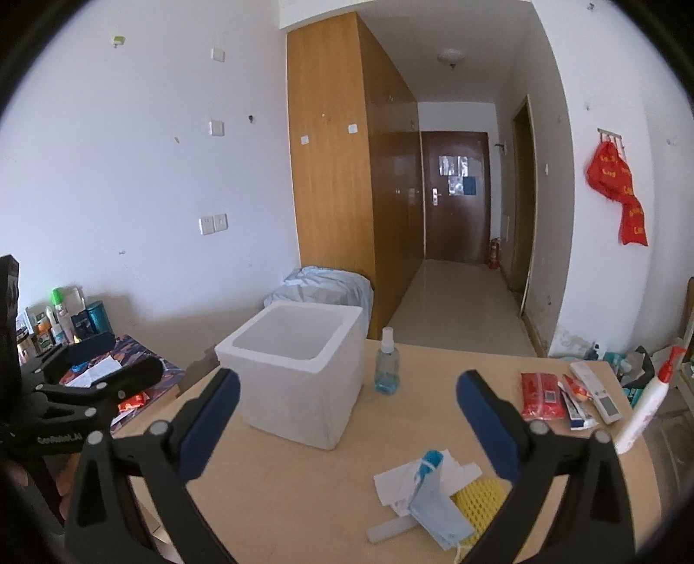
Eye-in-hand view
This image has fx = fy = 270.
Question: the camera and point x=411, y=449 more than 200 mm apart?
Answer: yes

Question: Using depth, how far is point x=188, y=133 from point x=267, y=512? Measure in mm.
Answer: 1416

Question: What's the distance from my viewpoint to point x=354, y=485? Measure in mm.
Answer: 287

